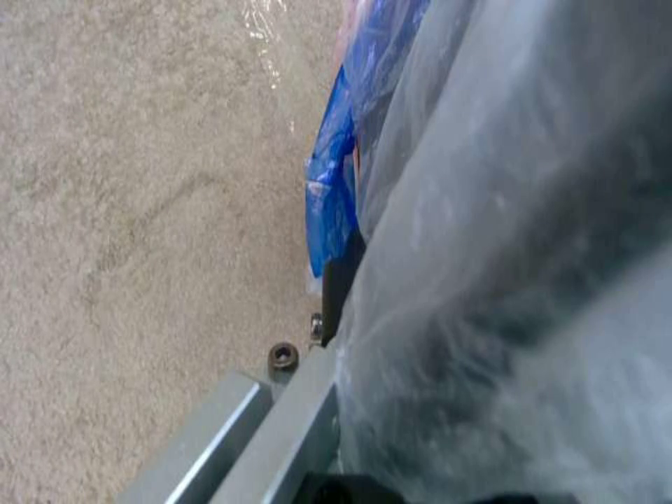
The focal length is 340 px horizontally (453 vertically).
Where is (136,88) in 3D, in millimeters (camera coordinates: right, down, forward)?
(-182, -112, 310)

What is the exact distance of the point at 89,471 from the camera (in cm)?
28.4

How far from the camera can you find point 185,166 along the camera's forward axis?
1.033 ft

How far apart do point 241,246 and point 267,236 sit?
0.98 inches

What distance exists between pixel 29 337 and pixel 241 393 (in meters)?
0.31

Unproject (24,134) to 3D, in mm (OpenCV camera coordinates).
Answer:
(-265, -75, 289)

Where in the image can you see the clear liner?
[504,245]

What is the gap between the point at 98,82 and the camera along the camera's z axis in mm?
303

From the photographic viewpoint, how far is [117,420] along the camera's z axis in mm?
291

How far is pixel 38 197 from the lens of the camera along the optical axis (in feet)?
0.95

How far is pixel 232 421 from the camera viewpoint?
77mm

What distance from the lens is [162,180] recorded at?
310mm

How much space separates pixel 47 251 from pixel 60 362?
7.2cm

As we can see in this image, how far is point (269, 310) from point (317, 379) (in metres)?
0.25

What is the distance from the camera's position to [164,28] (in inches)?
12.52
